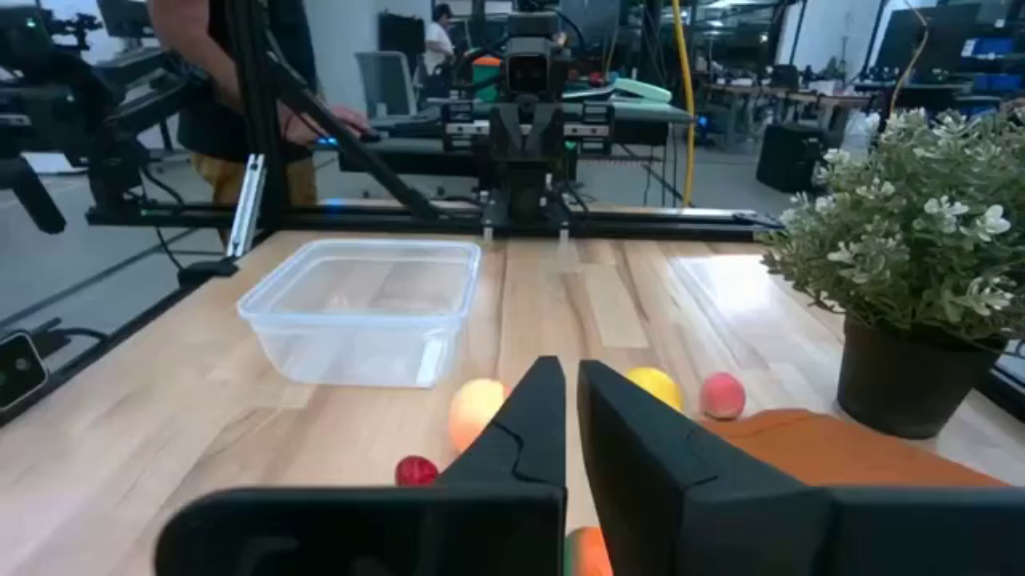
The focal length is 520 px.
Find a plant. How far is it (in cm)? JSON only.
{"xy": [902, 248], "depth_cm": 29.5}
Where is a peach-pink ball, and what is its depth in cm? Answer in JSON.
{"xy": [724, 397], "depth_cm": 37.2}
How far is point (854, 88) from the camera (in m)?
4.186
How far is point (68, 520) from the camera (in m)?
0.285
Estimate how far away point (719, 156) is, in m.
5.304
